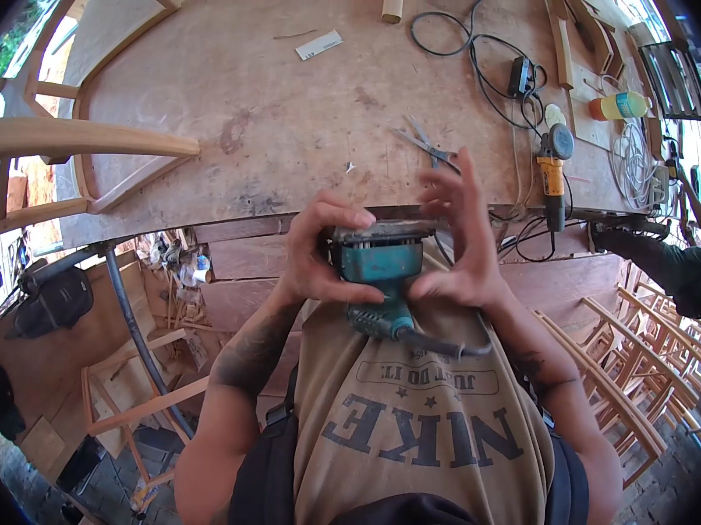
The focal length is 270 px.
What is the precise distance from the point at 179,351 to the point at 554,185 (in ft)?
7.02

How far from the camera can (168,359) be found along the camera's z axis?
1524 mm

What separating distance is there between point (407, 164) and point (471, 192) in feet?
1.17

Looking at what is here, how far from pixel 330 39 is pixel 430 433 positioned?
28.52 inches

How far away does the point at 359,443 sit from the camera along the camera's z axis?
17.8 centimetres

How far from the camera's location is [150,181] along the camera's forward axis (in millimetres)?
524

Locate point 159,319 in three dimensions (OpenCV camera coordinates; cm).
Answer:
(-130.2, 39.7, 147.1)

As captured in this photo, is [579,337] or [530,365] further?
[579,337]

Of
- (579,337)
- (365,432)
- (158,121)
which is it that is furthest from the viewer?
(579,337)

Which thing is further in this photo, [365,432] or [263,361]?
[263,361]

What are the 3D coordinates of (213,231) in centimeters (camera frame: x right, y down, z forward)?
(-76.2, -16.8, 134.9)

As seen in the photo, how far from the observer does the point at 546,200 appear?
56.6 centimetres

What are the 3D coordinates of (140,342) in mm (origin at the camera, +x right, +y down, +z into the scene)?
(-847, 328, 805)

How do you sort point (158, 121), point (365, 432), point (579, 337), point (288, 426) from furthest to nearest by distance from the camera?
point (579, 337) > point (158, 121) > point (288, 426) > point (365, 432)

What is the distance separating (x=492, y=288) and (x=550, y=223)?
50.0 cm

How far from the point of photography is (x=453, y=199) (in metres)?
0.28

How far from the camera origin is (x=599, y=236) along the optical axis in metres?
1.26

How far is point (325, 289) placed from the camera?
270mm

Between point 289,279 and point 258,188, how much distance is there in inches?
13.45

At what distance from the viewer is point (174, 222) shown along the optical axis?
577 millimetres

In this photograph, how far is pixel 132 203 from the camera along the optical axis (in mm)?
545

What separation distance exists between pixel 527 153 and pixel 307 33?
24.80 inches

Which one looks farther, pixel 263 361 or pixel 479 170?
pixel 479 170
